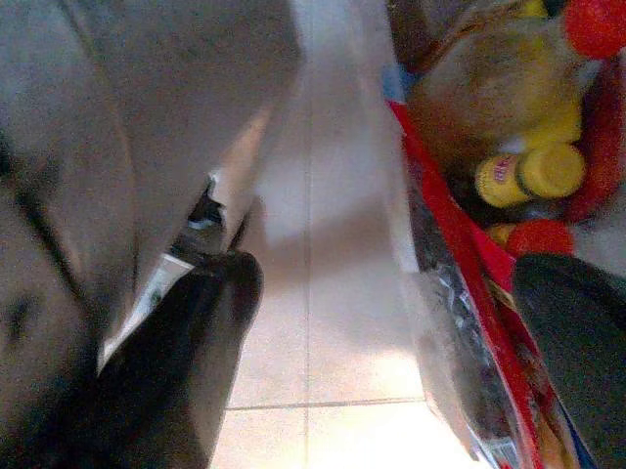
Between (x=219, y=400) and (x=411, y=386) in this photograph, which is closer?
(x=219, y=400)

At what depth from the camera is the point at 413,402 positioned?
20.66 inches

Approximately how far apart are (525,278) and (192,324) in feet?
0.245

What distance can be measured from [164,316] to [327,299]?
19.71 inches

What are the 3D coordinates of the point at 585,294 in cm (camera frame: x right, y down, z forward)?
(5.1, 1.2, 7.3)

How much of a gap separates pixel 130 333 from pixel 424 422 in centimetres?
54.5

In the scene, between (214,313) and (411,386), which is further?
(411,386)

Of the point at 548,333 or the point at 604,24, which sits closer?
the point at 548,333

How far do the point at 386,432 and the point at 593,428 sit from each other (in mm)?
509

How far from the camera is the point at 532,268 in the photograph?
0.297 feet

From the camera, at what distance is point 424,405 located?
1.713 feet

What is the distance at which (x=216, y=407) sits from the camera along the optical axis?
7.5 centimetres

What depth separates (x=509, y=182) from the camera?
0.863 feet

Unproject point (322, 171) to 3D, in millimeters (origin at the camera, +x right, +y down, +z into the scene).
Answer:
(15, -87, 592)

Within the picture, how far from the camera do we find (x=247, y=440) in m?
0.530

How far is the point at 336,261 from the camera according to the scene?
1.853 ft

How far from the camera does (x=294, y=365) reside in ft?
1.788
